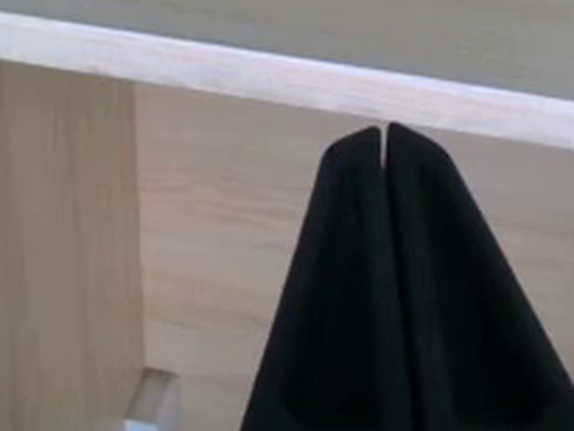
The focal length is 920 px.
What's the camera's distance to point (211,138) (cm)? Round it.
88

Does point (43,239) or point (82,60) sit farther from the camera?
point (43,239)

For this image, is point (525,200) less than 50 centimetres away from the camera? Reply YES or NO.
NO

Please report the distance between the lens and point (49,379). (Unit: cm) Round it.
77

